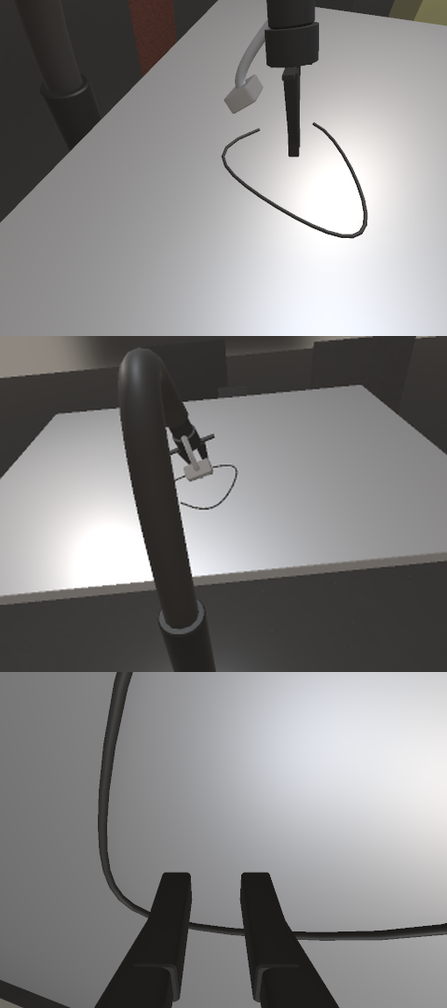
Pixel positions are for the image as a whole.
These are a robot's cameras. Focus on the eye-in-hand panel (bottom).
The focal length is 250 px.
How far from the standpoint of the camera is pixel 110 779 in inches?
5.05

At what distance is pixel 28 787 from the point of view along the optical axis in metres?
0.148

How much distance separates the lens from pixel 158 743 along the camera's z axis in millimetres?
109

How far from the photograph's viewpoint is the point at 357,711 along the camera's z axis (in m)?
0.085

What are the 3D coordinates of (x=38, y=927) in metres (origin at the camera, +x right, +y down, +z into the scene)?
(-0.242, 0.113, 0.311)

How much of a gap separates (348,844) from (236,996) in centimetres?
24.0

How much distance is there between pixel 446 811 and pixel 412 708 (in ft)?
0.143

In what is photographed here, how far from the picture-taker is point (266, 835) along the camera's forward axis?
0.127 meters

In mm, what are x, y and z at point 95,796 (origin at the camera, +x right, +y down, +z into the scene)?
(-74, -25, 139)

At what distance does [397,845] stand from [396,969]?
0.110 m

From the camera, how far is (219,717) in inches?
3.80

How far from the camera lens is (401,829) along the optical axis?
10.7 cm

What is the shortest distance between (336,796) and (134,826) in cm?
10.9

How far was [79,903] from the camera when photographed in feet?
0.768

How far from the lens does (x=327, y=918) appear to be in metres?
0.155

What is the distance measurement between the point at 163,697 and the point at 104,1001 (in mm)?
100

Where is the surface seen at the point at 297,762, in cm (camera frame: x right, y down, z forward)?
(2.9, -3.1, 10.0)
